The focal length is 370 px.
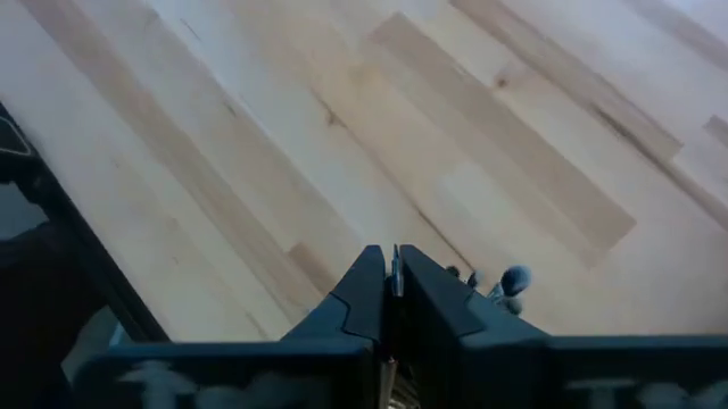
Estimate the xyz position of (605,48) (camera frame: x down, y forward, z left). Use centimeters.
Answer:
(-10.5, 25.2, -16.7)

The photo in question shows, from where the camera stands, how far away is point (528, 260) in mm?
234

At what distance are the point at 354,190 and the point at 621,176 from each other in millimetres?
173

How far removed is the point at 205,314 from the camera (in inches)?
9.83

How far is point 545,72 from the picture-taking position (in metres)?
0.254

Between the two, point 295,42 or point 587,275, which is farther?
point 295,42

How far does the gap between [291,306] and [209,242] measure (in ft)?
0.240

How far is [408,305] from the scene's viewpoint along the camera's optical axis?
0.091 m

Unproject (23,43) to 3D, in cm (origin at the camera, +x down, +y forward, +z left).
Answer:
(-13.1, 30.6, 28.0)

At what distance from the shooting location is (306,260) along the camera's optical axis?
9.79 inches

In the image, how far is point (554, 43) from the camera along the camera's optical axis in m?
0.257

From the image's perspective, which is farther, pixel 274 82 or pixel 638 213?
pixel 274 82

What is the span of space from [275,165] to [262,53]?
0.089 m

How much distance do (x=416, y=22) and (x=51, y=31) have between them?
0.299 meters

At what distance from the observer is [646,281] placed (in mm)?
224

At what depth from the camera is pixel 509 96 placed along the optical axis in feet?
0.833
